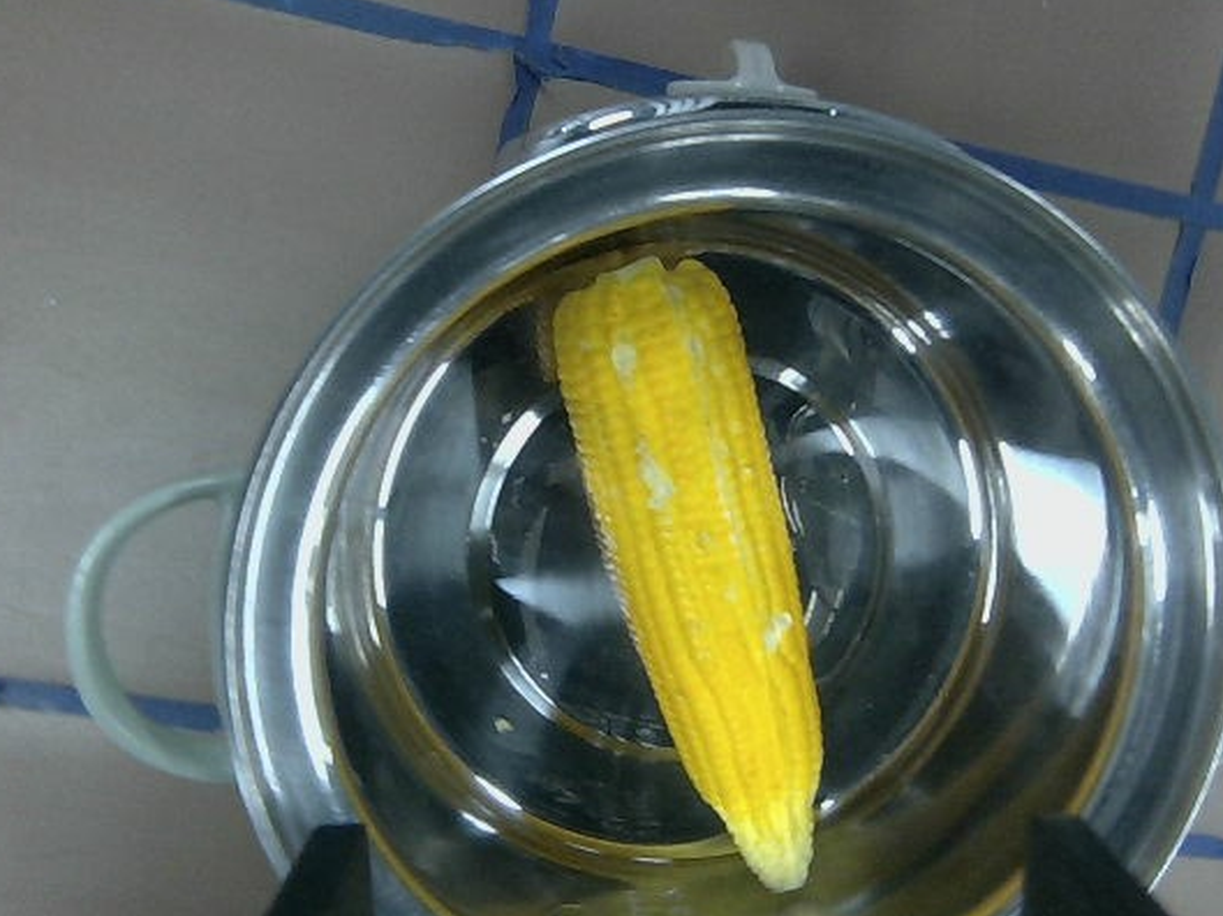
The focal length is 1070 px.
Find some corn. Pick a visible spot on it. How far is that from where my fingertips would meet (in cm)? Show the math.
Where the fingertips would meet: at (688, 844), depth ≈ 16.0 cm
Corn: at (648, 341), depth ≈ 27.5 cm
Forward = object depth - fingertip depth = 27.5 - 16.0 = 11.5 cm
Right of the fingertips ≈ -0.1 cm
Down from the fingertips ≈ -8.8 cm
Total distance = √(forward² + right² + down²) = √(11.5² + (-0.1)² + (-8.8)²) = 14.5 cm
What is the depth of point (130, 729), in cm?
24.6
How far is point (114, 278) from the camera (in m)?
0.345
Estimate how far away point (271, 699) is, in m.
0.238
